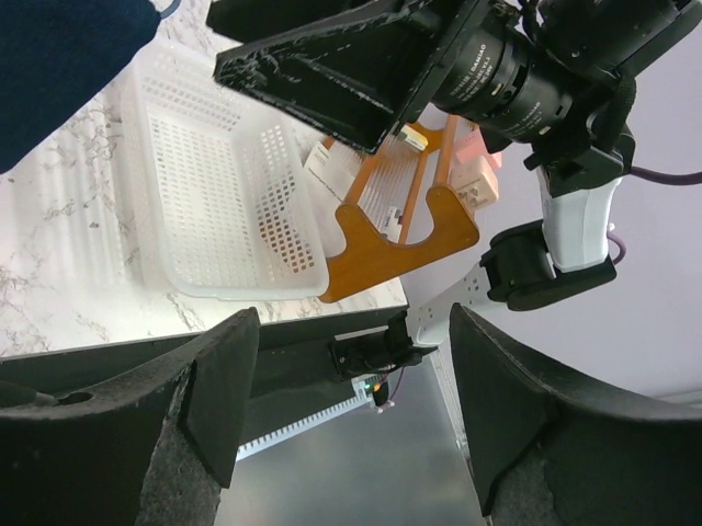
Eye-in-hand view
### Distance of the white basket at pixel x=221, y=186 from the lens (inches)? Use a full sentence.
The distance between the lens and the white basket at pixel x=221, y=186 is 26.5 in.

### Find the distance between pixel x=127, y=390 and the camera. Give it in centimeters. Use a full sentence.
Pixel x=127, y=390 lies at roughly 7.9 cm from the camera.

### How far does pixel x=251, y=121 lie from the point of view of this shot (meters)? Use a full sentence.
Seen from the camera, pixel x=251, y=121 lies at a depth of 0.707 m.

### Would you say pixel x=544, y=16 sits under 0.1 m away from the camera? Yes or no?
No.

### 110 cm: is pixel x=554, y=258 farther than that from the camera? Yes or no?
No.

